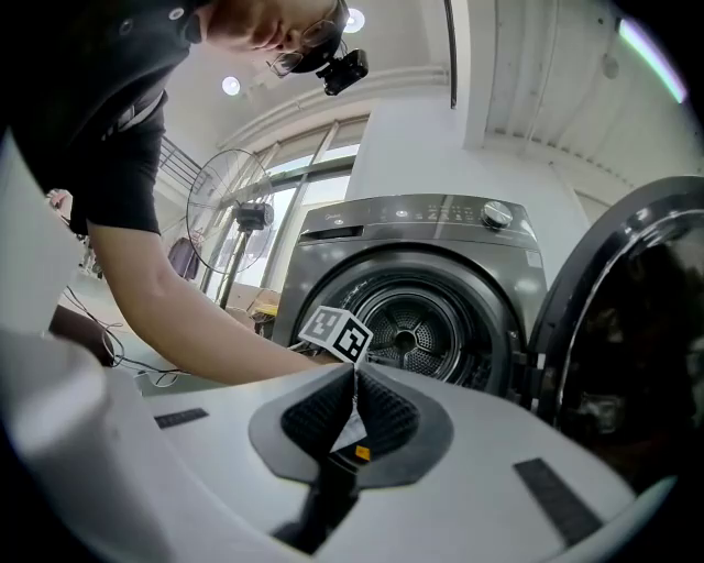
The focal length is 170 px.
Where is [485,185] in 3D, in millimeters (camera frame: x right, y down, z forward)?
(1102, -816, 1081)

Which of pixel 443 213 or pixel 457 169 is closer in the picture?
pixel 443 213

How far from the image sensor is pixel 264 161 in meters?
3.08

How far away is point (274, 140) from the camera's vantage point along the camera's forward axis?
308.6 centimetres

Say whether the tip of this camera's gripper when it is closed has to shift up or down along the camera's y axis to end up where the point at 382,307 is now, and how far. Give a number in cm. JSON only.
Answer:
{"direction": "down", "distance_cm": 7.3}

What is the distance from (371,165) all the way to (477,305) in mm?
1771

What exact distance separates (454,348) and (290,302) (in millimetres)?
667

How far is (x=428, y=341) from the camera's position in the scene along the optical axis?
68.2 centimetres

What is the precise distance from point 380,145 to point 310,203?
1.13 m

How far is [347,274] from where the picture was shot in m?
0.36

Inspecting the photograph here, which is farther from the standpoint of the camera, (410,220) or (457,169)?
(457,169)

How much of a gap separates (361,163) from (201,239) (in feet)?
9.73

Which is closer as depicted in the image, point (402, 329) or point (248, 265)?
point (402, 329)

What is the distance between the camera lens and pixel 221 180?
2.99 meters

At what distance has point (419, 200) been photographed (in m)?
0.34

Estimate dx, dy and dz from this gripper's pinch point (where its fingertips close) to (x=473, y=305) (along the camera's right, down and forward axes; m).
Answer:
(0.226, -0.009, 0.163)

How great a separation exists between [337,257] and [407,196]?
0.22 meters

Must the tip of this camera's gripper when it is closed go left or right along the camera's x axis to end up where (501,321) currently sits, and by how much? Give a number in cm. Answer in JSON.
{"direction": "right", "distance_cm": 27.0}

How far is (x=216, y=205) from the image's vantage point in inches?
113.50

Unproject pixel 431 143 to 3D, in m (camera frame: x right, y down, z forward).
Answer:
(0.819, -1.484, 1.393)

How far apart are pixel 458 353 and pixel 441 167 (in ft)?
5.07

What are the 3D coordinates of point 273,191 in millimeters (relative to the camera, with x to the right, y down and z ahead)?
(-1384, -1512, 2446)

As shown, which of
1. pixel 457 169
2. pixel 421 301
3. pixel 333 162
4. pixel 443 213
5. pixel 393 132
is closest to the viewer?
pixel 443 213

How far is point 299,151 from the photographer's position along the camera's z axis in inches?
107.45

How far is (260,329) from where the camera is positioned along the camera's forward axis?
2.966 feet

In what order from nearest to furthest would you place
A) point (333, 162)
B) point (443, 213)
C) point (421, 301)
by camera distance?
point (443, 213)
point (421, 301)
point (333, 162)

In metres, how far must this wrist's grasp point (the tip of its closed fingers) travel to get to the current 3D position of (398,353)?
0.69
